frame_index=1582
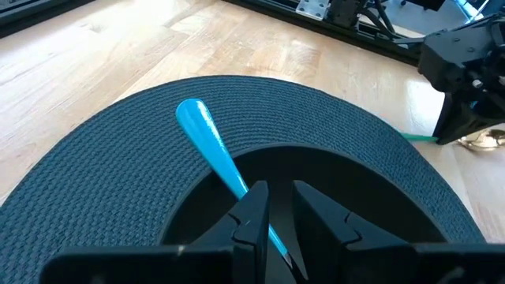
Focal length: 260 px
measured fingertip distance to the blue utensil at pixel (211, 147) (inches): 1.6
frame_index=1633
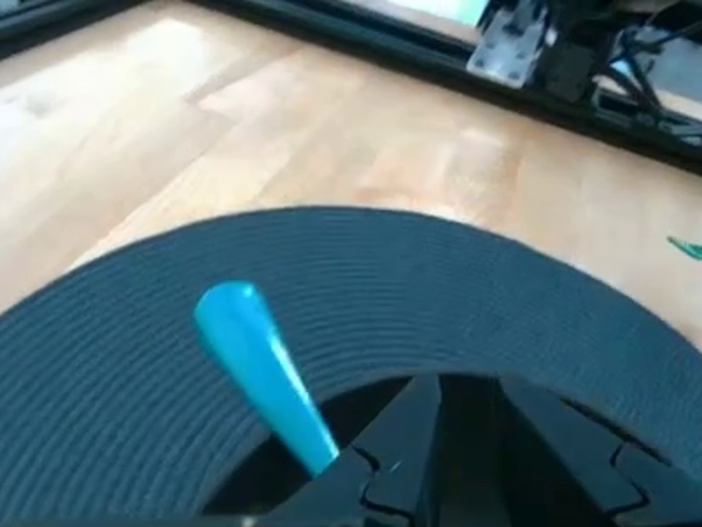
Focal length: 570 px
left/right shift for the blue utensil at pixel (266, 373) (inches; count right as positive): -1.7
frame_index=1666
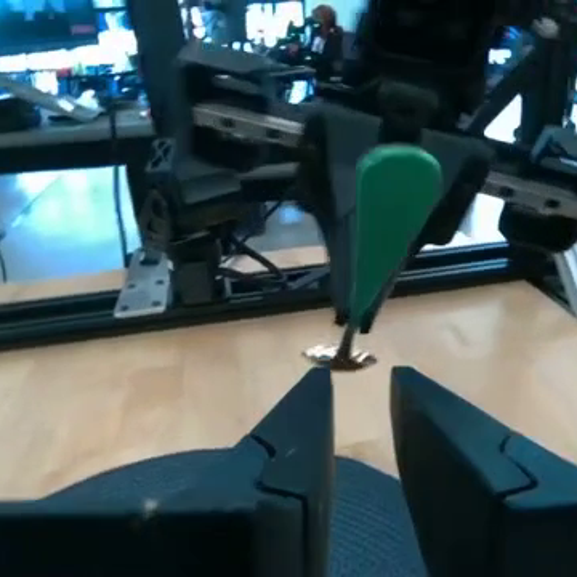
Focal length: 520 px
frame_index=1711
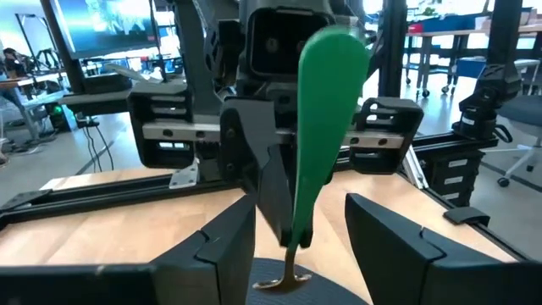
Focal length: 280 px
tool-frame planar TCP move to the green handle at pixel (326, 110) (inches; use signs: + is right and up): (0.2, 1.6)
